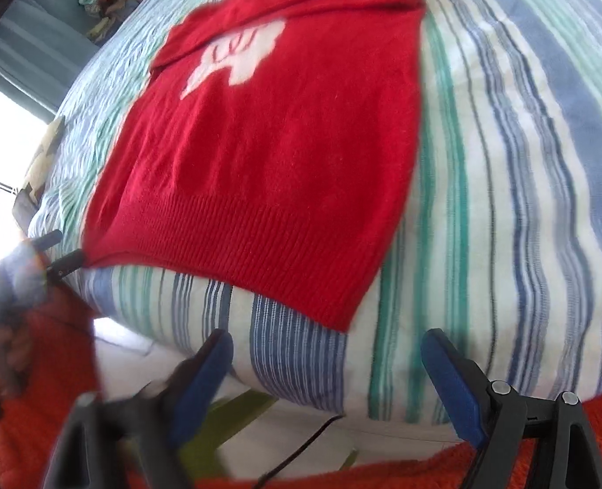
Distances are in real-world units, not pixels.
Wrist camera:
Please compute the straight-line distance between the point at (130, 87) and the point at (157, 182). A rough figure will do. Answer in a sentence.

The point at (130, 87) and the point at (157, 182) sit about 30 centimetres from each other.

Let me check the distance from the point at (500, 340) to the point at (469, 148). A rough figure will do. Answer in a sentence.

Measured in 3D, the distance from the point at (500, 340) to the point at (469, 148) is 11 centimetres.

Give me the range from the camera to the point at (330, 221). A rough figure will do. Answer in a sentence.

From where the picture was taken, the point at (330, 221) is about 14 centimetres away.

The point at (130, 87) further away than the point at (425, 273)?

yes

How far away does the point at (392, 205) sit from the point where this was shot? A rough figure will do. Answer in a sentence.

In this image, the depth of the point at (392, 205) is roughly 14 centimetres.

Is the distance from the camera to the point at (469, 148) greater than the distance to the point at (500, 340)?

yes

